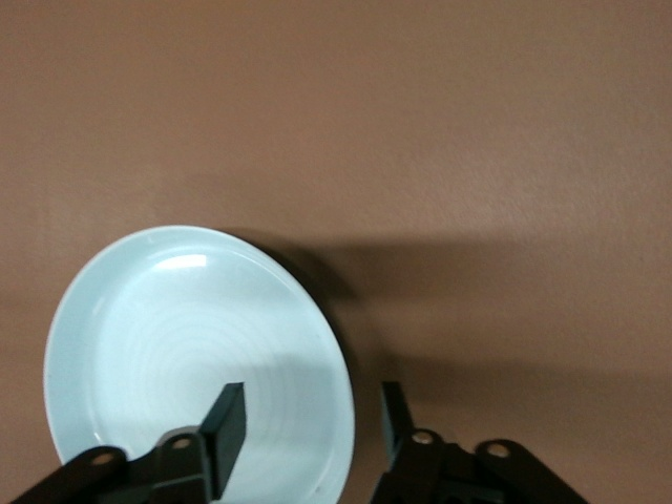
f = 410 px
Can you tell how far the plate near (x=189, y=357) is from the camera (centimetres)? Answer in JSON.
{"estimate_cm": 23.4}
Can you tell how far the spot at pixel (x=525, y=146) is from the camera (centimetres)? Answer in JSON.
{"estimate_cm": 18.8}
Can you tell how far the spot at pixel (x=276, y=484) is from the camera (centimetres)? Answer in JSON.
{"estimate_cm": 22.4}
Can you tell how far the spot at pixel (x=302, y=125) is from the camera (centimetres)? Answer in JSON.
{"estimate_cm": 21.5}
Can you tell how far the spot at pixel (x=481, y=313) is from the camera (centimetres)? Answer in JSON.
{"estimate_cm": 19.6}
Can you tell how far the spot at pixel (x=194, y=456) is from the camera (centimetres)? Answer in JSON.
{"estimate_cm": 10.8}
